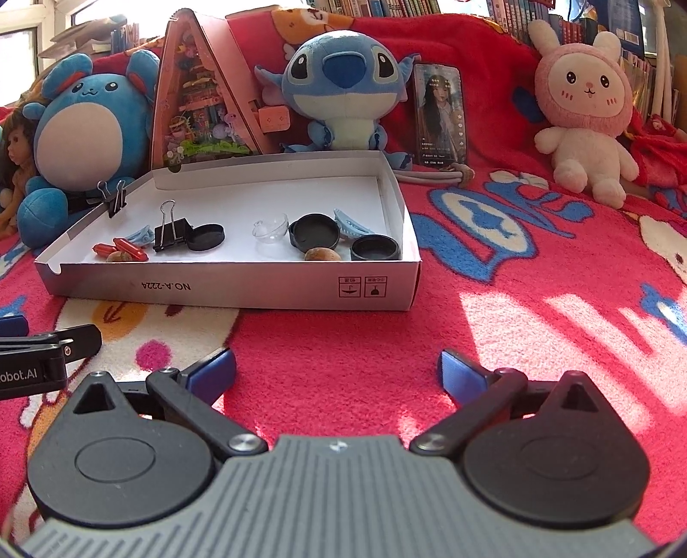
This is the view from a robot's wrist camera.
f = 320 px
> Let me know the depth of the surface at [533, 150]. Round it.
40 cm
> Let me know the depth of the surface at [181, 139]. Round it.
37 cm
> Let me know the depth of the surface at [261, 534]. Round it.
3 cm
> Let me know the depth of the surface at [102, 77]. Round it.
29 cm
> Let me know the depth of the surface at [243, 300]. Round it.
19 cm
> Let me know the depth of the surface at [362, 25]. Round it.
37 cm
